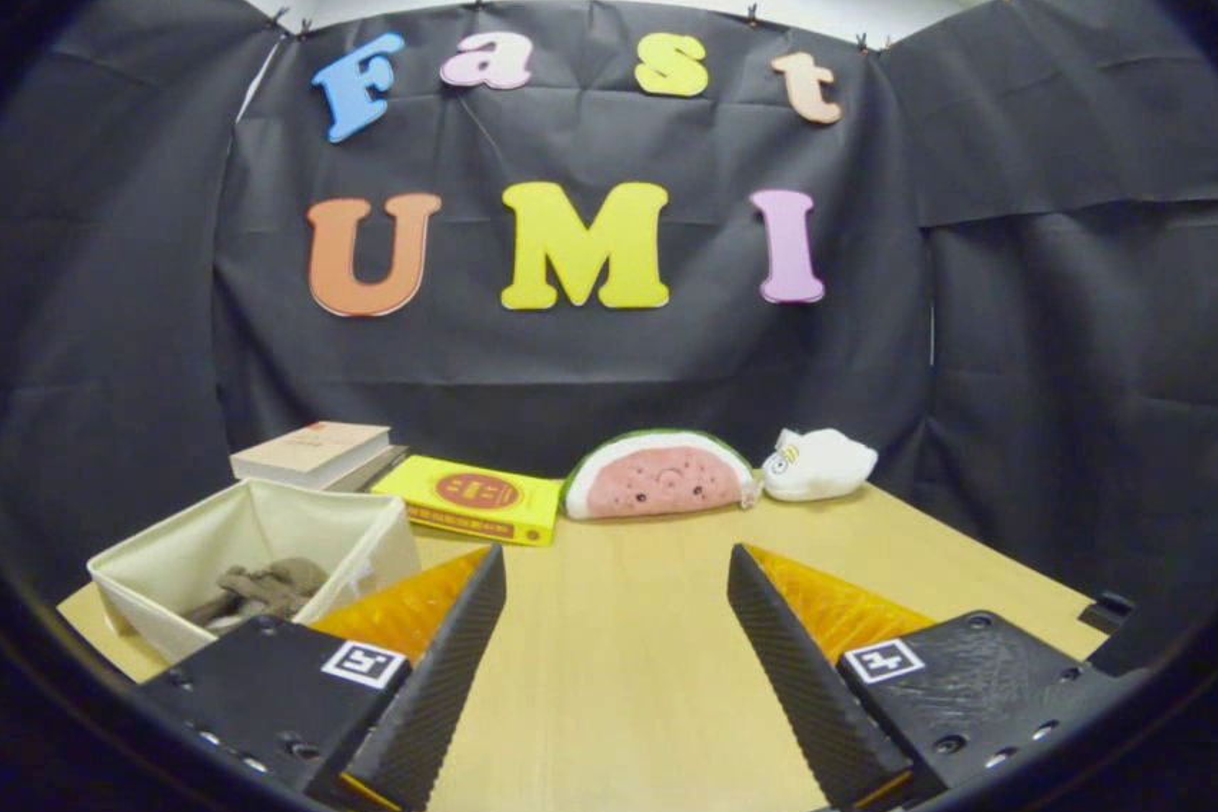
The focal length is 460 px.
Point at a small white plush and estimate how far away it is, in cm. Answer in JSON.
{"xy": [817, 463], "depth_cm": 68.4}
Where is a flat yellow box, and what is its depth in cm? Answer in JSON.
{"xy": [473, 499], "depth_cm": 59.8}
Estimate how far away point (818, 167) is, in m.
1.037
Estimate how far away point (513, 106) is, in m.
0.962
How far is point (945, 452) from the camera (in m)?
1.016
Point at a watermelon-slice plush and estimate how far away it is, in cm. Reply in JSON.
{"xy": [659, 478], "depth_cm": 65.4}
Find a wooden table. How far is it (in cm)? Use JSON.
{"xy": [616, 685], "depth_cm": 29.3}
